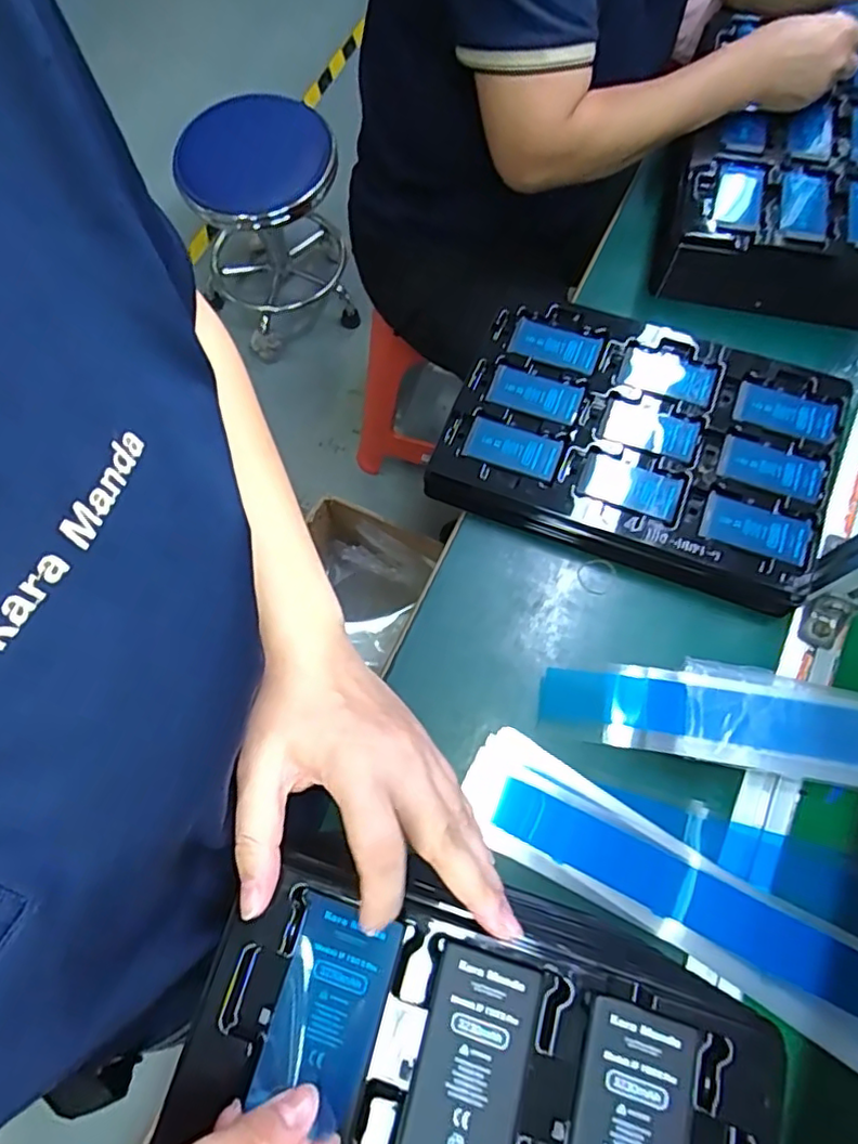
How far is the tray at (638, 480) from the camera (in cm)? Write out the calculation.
Edge pixels: (459, 393), (826, 515)
Real size: about 36.4 cm
Size in pixels = sqrt((826 - 459)^2 + (515 - 393)^2) = 387 px
Focal length: about 650 px
Distance = focal length * real size / size in pixels = 650 * 36.4 / 387 = 61.1 cm
